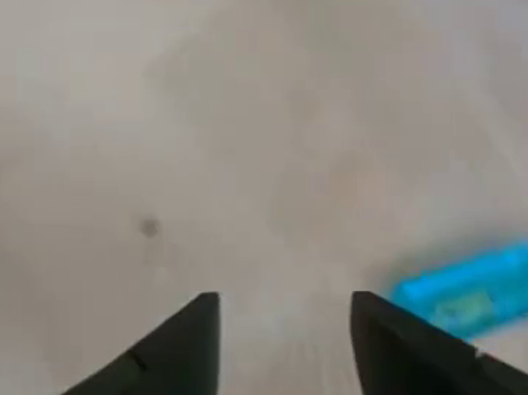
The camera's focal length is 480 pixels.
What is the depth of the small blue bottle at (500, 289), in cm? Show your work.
Physical size: about 3.4 cm
Opposite edges: (487, 251), (511, 321)
Size in pixels = sqrt((511 - 487)^2 + (321 - 251)^2) = 74 px
Distance from the camera = focal length * physical size / size in pixels = 480 * 3.4 / 74 = 22.1 cm
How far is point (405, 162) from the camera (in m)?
0.20
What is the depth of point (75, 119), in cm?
15.8
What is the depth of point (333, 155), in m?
0.19
